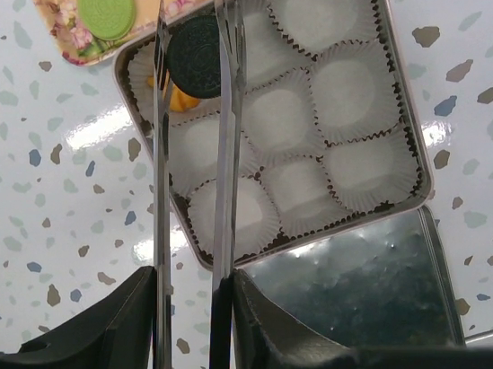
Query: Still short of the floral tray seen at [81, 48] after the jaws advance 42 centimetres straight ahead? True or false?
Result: false
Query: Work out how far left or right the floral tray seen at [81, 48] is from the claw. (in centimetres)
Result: Best guess: 9.8 centimetres to the left.
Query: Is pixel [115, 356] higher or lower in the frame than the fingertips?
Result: In the frame, pixel [115, 356] appears lower than the fingertips.
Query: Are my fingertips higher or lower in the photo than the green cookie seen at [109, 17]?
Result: The fingertips are lower in the photo.
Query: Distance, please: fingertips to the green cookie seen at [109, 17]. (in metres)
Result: Roughly 0.228 metres.
